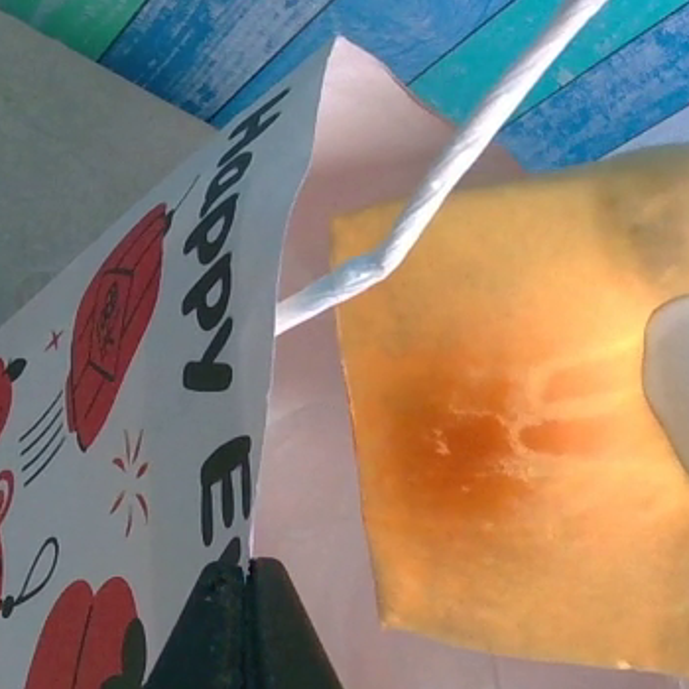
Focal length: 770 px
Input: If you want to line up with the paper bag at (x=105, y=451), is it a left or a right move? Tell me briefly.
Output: Left, that's it.
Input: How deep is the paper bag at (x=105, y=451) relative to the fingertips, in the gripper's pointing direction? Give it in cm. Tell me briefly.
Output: Estimated 6.5 cm.
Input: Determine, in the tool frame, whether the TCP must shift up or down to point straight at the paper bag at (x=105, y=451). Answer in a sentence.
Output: The gripper should go down.
